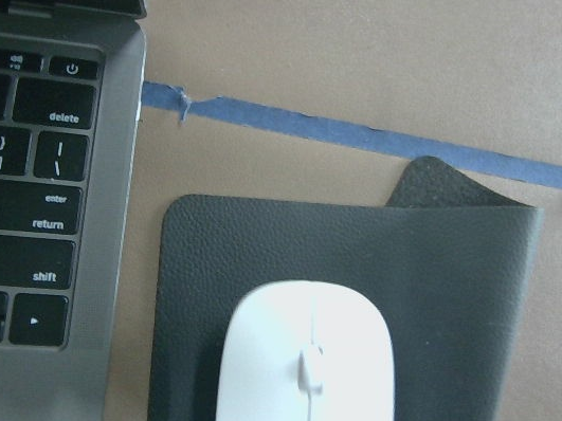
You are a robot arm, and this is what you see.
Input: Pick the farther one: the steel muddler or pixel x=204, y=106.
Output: Not visible
Input: Point to a black mat.
Output: x=443, y=279
Input: Which is further into the scene, pixel x=366, y=285 or the white mouse?
Output: Pixel x=366, y=285
Input: Relative to the camera, is pixel x=539, y=303 farther off than pixel x=121, y=311?
Output: Yes
